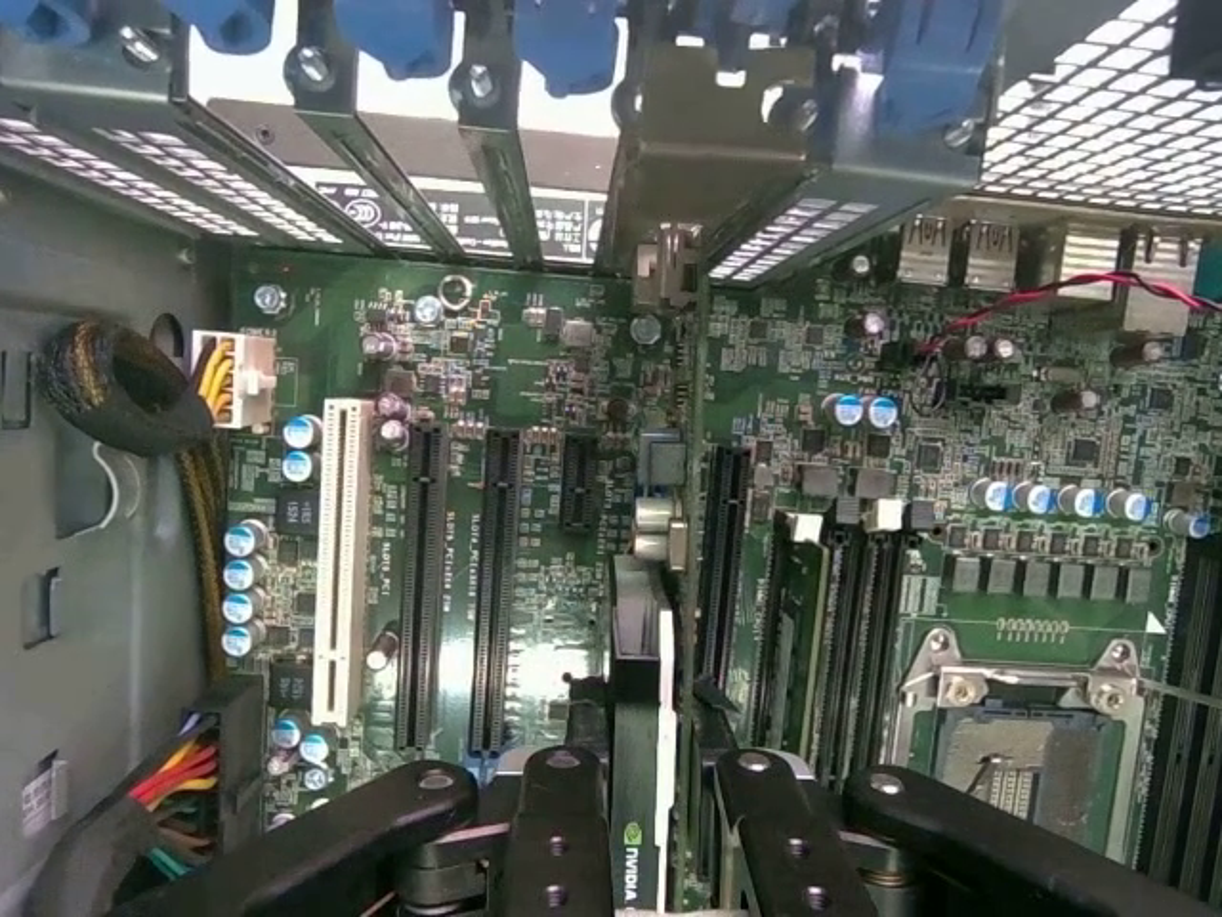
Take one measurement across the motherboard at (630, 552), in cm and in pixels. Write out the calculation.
Real size ≈ 27.1 cm
Edge pixels: (228, 536), (1180, 576)
Size in the image = √((1180 − 228)² + (576 − 536)²) = 953 px
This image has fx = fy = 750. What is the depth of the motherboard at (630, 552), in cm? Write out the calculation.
Distance = focal length × real size ÷ size in the image = 750 × 27.1 ÷ 953 = 21.3 cm
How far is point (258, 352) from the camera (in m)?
0.19
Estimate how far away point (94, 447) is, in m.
0.15
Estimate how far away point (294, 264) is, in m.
0.20
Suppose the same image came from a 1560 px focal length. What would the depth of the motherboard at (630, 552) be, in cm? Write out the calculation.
Distance = focal length × real size ÷ size in the image = 1560 × 27.1 ÷ 953 = 44.4 cm
